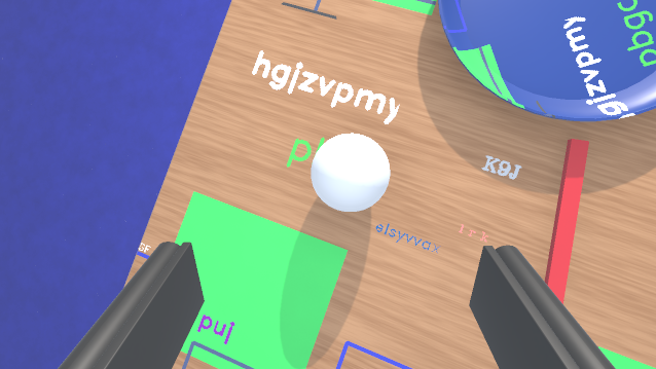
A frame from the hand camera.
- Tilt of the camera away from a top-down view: 9 degrees
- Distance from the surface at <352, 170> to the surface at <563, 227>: 12 cm
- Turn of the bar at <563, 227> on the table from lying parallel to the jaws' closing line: 79 degrees
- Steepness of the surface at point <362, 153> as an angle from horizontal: 29 degrees
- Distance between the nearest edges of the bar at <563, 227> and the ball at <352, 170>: 10 cm
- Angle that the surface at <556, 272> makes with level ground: 0 degrees
